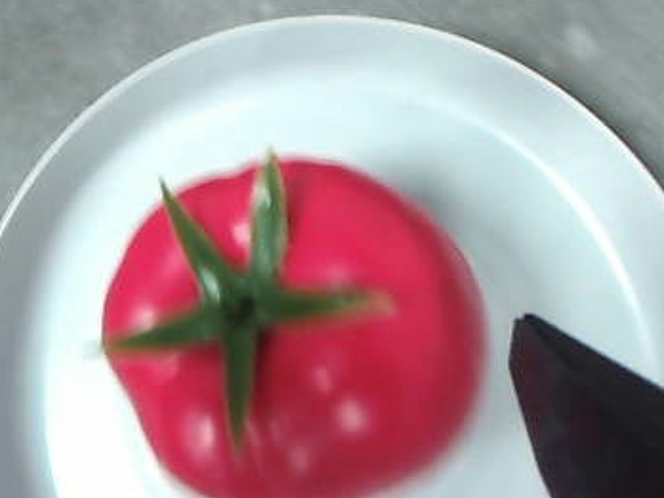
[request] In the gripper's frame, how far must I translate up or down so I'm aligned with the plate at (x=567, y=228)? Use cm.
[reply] Down 2.8 cm
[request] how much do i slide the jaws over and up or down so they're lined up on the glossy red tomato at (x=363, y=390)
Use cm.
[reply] Right 2.6 cm, down 3.0 cm
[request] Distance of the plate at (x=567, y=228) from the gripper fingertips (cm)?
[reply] 12.9 cm
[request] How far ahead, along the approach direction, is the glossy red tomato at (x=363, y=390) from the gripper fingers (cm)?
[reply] 3.0 cm
